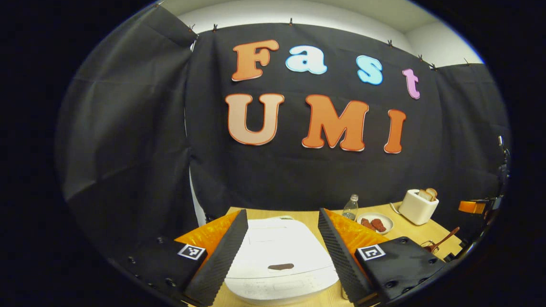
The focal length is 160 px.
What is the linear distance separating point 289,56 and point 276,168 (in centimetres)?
74.7

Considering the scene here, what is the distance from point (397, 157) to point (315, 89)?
0.728m

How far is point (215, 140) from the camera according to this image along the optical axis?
0.881 m

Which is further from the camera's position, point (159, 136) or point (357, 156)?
point (357, 156)

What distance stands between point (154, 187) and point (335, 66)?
3.966ft

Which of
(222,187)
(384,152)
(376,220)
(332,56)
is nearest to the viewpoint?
(376,220)

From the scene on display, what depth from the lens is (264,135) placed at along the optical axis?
816mm

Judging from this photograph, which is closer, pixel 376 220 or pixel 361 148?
pixel 376 220

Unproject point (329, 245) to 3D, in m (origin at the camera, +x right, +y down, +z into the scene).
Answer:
(0.046, 0.090, 0.101)

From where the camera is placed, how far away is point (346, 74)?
2.287ft

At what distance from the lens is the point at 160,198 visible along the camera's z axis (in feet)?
1.905

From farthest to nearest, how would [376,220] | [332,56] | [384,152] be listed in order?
[384,152] > [332,56] > [376,220]

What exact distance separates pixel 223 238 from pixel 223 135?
2.792 ft

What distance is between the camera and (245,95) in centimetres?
78.4

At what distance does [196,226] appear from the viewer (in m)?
0.860

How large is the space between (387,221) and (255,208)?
2.667 ft

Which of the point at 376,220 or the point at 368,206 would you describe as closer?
the point at 376,220

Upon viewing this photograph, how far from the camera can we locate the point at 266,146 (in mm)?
830

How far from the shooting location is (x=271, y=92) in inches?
30.14

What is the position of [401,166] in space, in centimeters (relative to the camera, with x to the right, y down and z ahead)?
(87.5, 10.9, 76.6)

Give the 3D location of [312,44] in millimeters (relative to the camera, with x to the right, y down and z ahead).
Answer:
(228, -759, 678)

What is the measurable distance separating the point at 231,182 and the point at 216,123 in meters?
0.436

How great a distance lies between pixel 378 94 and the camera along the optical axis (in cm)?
69.6
